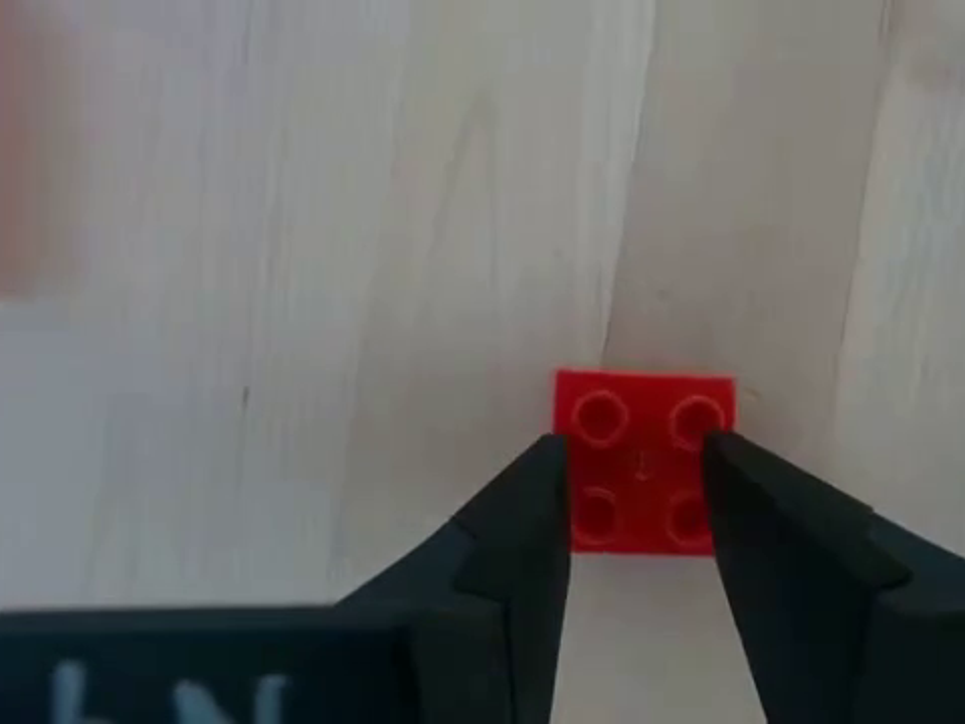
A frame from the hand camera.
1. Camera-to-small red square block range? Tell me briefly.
Estimated at 4 inches.
